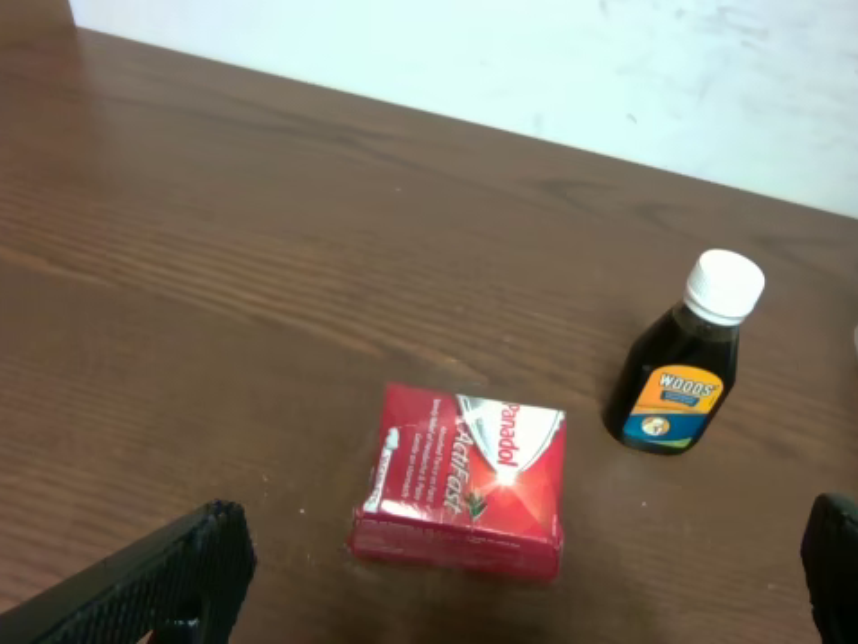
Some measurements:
the red box real width	8 cm
the white cap at (727, 277) span across	3 cm
Euclidean distance the white cap at (727, 277) to the red box at (459, 509)	15 cm
the white cap at (727, 277) range from camera	25 cm
